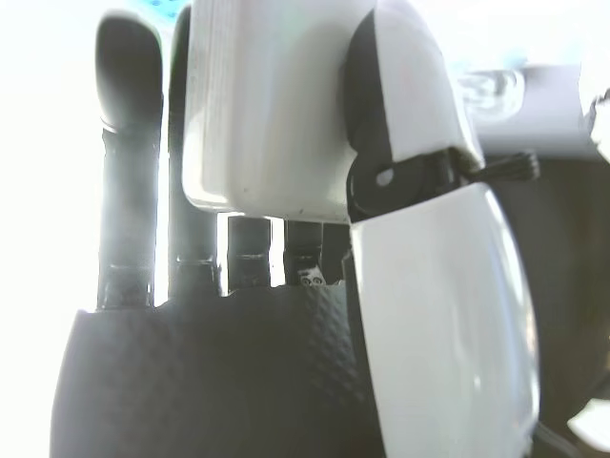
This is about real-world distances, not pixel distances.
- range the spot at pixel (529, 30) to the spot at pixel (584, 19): 3.0 cm
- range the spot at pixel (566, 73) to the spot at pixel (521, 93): 4.4 cm
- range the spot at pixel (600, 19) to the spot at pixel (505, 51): 5.7 cm
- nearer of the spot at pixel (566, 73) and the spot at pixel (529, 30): the spot at pixel (529, 30)
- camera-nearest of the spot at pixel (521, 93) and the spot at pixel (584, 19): the spot at pixel (584, 19)
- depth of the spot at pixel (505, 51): 22.4 cm
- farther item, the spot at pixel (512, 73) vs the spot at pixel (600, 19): the spot at pixel (512, 73)
